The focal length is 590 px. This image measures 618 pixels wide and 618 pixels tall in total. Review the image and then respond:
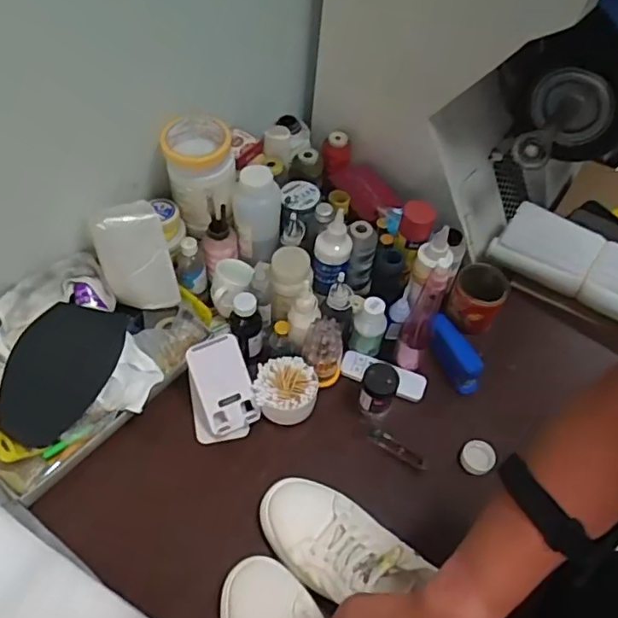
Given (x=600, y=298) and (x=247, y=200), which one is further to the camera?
(x=600, y=298)

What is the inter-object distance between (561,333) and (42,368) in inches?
29.98

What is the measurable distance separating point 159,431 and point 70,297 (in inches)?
8.53

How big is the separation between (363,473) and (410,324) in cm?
21.4

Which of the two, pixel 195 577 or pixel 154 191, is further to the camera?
pixel 154 191

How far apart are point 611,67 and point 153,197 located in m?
0.76

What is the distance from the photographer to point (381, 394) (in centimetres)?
77.0

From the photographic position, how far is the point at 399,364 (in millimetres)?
865

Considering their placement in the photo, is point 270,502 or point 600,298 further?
point 600,298

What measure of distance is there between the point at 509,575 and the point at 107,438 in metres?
0.51

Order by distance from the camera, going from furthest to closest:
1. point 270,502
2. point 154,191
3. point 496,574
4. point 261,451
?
point 154,191 → point 261,451 → point 270,502 → point 496,574

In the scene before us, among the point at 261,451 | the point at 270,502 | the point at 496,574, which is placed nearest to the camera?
the point at 496,574

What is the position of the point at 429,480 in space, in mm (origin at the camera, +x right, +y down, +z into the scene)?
(155, 221, 777)

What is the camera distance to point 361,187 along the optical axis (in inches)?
39.13

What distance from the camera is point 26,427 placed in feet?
2.62

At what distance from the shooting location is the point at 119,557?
0.71 metres

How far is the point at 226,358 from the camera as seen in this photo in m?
0.78

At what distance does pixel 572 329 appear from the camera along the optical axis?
36.62 inches

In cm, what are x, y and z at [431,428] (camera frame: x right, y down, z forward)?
(16.7, 16.4, 82.1)

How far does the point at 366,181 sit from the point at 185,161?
1.109 feet

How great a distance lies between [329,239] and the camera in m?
0.82

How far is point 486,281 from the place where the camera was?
3.068 feet

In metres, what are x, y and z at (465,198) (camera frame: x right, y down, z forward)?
(0.278, -0.197, 1.058)
